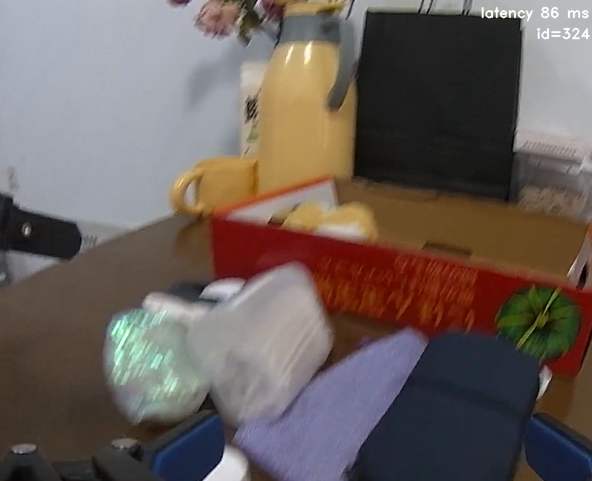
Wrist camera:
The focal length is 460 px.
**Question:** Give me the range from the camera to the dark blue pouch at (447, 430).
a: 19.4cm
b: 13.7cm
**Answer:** a

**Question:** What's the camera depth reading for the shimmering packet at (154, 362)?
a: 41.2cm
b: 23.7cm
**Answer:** b

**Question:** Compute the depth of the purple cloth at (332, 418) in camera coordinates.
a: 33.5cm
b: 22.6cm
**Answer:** b

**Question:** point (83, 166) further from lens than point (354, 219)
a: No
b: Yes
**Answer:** b

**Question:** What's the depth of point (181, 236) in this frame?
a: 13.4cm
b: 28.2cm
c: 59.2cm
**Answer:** c

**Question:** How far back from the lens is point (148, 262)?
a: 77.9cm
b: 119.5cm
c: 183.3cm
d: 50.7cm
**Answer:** d

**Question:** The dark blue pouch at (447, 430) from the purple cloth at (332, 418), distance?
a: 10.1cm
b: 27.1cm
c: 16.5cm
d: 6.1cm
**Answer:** d

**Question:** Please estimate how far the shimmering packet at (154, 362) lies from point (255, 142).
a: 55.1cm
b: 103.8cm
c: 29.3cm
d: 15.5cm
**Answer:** a

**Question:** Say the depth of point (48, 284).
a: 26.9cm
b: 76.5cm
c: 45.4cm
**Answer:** c

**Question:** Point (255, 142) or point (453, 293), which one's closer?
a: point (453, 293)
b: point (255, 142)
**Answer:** a

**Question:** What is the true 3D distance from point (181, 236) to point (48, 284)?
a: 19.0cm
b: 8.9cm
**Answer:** a

